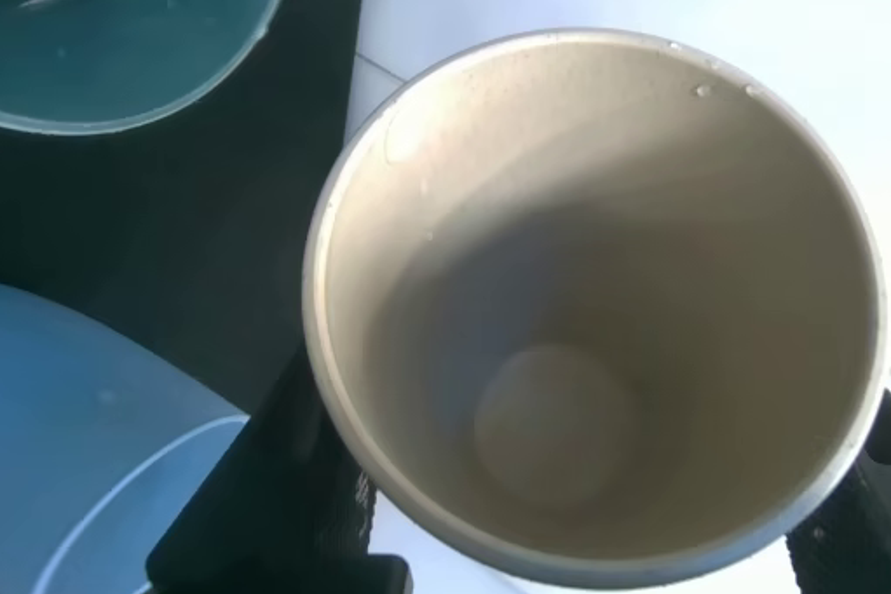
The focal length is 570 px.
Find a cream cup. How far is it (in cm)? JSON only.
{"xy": [602, 303], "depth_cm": 13.3}
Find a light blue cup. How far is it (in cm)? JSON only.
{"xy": [77, 460], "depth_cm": 15.1}
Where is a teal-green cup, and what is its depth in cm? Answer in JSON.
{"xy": [114, 60], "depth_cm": 10.0}
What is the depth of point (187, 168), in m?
0.232
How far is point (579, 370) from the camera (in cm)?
14.4
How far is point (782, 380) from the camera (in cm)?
9.0
